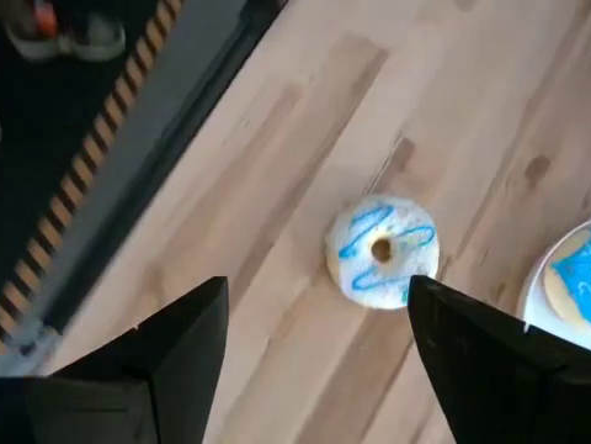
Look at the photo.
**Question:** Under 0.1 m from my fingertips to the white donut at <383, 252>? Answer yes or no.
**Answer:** No.

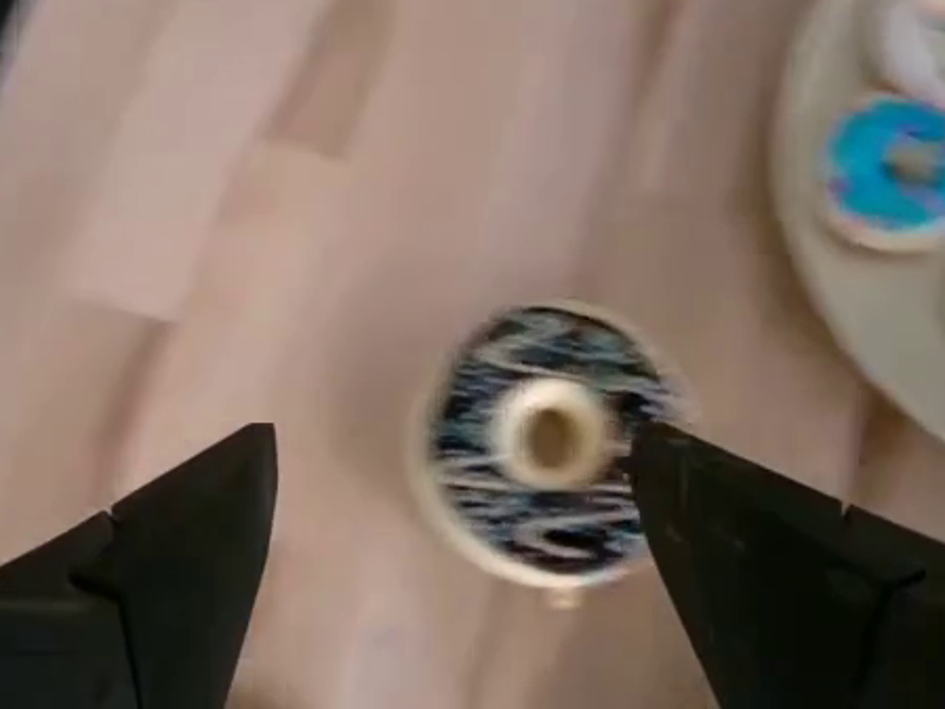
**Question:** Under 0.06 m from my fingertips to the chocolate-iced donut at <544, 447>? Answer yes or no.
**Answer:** No.

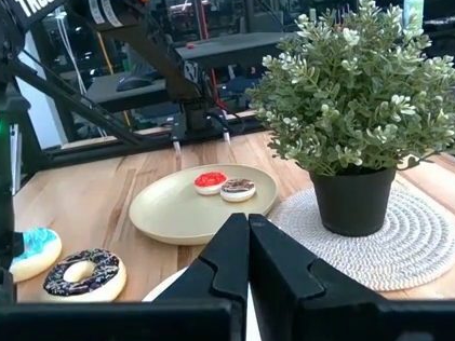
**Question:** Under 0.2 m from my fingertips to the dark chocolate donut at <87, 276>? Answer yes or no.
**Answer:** No.

